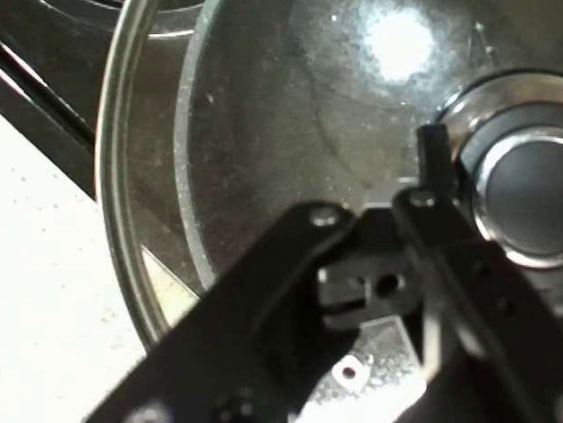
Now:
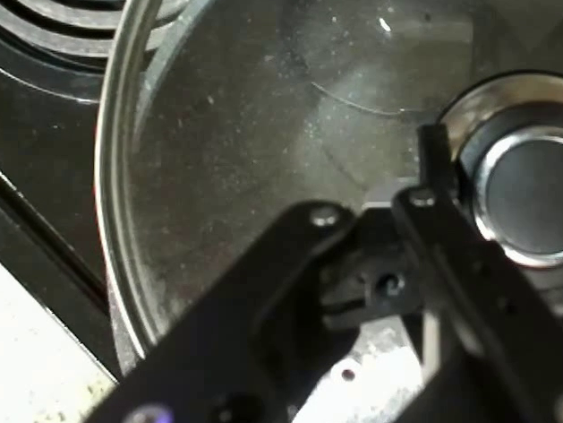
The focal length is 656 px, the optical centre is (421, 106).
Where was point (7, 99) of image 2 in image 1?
[64, 36]
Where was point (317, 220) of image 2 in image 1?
on the gripper
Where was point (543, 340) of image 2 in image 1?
on the gripper
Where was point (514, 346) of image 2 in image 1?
on the gripper
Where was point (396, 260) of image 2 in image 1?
on the gripper
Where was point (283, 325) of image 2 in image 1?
on the gripper
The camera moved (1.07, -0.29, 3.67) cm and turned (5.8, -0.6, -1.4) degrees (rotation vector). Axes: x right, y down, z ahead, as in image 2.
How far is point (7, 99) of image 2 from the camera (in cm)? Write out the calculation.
Match in image 1: (64, 36)
Lens distortion: small
Without the rotation = (64, 36) rotated by (-5.8, 0.6, 1.4) degrees = (76, 94)
Disparity in x = 76 - 7 = 69 px
Pixels from centre = 76 - 421 = -345 px
Depth = (focal length * move right - pixels from centre * move ahead) / disparity = (656 * 1.07 - (-345) * 3.67) / 69 = (701.92 - (-1266.15)) / 69 = 1968.07 / 69 = 28.5 cm
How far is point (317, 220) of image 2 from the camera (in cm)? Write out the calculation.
Match in image 1: it moves with the camera, so can't triangulate
Estimated depth ~ 11.6 cm
